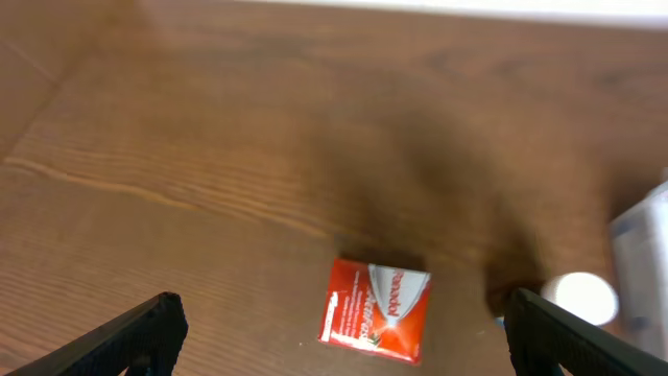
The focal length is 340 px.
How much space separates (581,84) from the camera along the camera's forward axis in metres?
0.388

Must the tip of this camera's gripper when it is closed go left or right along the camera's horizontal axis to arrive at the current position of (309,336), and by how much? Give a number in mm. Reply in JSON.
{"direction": "left", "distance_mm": 24}

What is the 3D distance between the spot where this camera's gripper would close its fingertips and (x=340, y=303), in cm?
20.0

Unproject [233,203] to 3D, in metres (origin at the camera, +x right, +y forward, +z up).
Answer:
(-0.115, 0.378, -0.016)

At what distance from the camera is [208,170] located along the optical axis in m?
0.401

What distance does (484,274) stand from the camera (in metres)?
0.312

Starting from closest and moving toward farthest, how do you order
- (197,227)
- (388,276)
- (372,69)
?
(388,276)
(197,227)
(372,69)

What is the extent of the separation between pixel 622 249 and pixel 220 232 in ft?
1.254

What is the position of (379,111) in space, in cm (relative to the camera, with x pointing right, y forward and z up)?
(5.1, 40.7, 9.3)

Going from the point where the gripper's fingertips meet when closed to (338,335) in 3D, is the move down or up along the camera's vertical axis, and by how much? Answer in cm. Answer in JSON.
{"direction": "down", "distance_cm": 8.6}

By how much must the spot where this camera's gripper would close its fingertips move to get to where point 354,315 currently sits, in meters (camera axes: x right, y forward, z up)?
(0.016, 0.185, -0.071)

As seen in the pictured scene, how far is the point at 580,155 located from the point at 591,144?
0.018 metres

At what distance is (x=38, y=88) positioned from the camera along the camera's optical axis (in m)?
0.487

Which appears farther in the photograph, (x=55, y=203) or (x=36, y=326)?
(x=55, y=203)

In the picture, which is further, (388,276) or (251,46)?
(251,46)

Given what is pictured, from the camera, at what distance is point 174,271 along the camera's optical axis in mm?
351

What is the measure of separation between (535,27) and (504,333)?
1.572ft

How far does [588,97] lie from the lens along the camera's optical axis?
0.379m

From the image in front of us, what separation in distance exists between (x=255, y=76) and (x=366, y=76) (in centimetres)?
15.1

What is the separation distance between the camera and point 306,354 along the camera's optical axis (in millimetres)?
301

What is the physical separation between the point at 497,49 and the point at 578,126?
5.44 inches

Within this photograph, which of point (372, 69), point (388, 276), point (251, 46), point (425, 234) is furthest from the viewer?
point (251, 46)

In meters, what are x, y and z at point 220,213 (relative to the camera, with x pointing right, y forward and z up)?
(-0.128, 0.374, -0.027)

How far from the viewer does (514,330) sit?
77mm

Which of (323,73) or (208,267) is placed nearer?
(208,267)

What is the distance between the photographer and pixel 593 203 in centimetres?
32.8

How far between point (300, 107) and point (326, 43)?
4.40 inches
